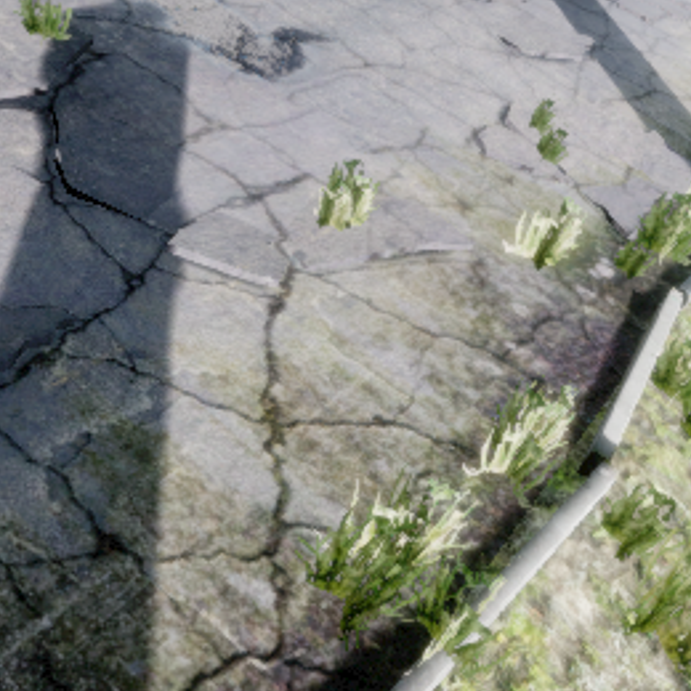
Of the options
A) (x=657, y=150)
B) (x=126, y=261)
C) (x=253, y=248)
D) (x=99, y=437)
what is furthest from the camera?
(x=657, y=150)

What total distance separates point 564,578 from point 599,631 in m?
0.20

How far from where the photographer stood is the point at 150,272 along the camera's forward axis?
353 centimetres

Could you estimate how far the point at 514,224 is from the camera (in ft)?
15.5

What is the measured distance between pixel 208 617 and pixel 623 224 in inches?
138

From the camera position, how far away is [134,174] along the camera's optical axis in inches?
154

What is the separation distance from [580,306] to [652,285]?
25.2 inches

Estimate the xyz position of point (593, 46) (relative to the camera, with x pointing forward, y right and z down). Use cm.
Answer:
(734, 223, -270)

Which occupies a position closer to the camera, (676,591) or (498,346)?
(676,591)

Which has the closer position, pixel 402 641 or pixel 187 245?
pixel 402 641

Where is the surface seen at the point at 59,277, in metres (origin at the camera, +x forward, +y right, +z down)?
(3.35, -1.13, -0.28)

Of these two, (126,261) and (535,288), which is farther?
(535,288)

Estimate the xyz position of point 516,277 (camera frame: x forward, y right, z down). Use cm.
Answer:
(435, 88, -37)

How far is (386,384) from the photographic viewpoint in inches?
138

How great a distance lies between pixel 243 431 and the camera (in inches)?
122

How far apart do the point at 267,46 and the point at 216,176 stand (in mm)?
1630

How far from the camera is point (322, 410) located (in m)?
3.30

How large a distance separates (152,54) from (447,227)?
6.70 feet

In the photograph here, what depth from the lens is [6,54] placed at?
4169mm

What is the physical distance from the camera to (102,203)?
371 centimetres

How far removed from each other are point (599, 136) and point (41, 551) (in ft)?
15.6

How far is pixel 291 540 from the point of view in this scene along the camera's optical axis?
9.40 ft

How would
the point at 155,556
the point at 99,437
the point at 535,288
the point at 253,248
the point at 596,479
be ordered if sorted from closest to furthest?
the point at 155,556
the point at 99,437
the point at 596,479
the point at 253,248
the point at 535,288
